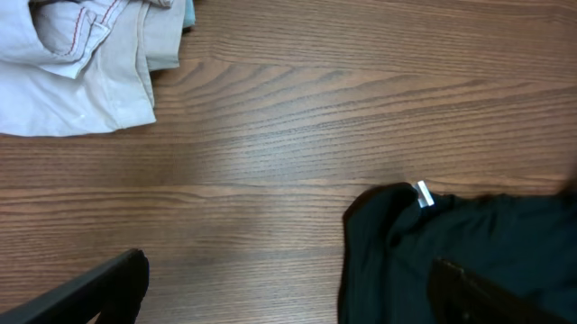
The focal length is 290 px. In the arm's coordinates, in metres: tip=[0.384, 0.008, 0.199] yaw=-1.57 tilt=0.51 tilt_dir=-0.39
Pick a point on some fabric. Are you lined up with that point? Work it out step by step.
Fabric: pixel (503, 234)
Where the gripper would land: (245, 198)
Offset right in the image: about 0.312 m
Offset up in the image: about -0.048 m
Image right, in the arm's axes = (cos(yaw), sin(yaw)) = (cos(-1.57), sin(-1.57)) = (0.001, -1.000)
Image up, in the arm's axes = (-sin(yaw), cos(yaw)) = (1.000, 0.001)
Move = offset right * image right + offset up * image up = 0.312 * (0.001, -1.000) + (-0.048) * (1.000, 0.001) = (-0.048, -0.312) m
Target = tip + move = (0.384, 0.008) + (-0.048, -0.312) = (0.336, -0.304) m
Distance to move = sqrt((-0.048)^2 + (-0.312)^2) = 0.316 m
Lined up (within 0.02 m)? 0.316 >= 0.02, so no
